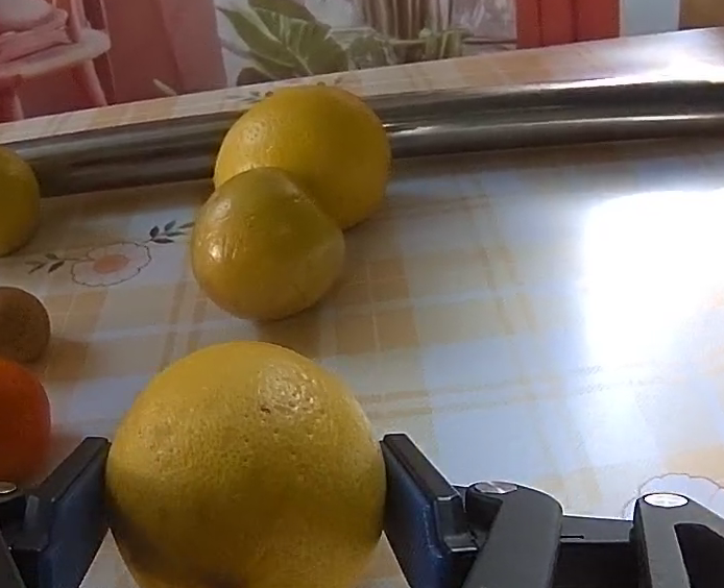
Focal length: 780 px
**I'm trying to tell which is farther from the camera, the spot at (159,328) or the spot at (589,566).
A) the spot at (589,566)
B) the spot at (159,328)**
B

**Give me the direct distance from the spot at (68,321) to the spot at (589,566).
A) 46.8 centimetres
B) 21.1 centimetres
C) 31.4 centimetres
D) 14.2 centimetres**
B

**For the spot at (438,73) and the spot at (363,513), which is farther from the camera?
A) the spot at (363,513)
B) the spot at (438,73)**
B

